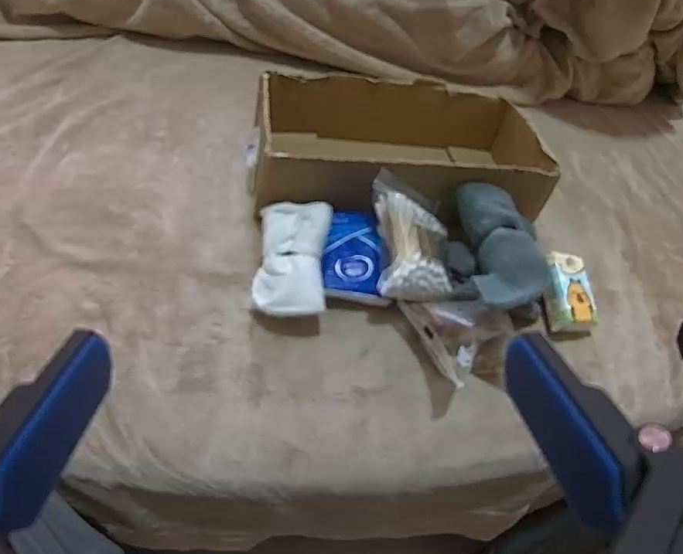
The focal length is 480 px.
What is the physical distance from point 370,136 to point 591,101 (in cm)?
46.2

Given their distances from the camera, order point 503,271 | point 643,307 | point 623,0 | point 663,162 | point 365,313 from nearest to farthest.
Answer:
point 503,271
point 365,313
point 643,307
point 623,0
point 663,162

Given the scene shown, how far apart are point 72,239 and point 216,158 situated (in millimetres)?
151

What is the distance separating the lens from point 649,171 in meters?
0.56

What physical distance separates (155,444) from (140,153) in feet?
0.86

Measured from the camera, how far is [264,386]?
0.966ft

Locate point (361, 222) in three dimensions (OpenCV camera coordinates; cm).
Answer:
(1.5, -4.0, 35.4)

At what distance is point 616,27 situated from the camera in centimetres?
49.4

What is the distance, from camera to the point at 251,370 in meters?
0.30

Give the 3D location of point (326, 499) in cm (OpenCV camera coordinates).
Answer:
(-0.7, 14.7, 28.9)

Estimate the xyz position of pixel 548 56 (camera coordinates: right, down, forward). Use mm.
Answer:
(310, -307, 591)

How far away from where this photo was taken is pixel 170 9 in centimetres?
48.4

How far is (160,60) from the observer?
50.2 centimetres

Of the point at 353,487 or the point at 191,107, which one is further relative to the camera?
the point at 191,107

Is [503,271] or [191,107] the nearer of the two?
[503,271]

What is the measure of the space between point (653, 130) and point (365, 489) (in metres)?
0.74

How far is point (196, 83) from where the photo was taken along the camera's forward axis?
0.48 metres

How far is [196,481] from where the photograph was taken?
0.864 ft

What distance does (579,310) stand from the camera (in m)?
0.35

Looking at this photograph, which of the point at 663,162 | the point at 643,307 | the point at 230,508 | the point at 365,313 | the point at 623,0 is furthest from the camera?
the point at 663,162

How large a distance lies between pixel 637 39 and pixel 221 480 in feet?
2.33

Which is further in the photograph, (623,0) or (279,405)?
(623,0)

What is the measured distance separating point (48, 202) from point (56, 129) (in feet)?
0.36
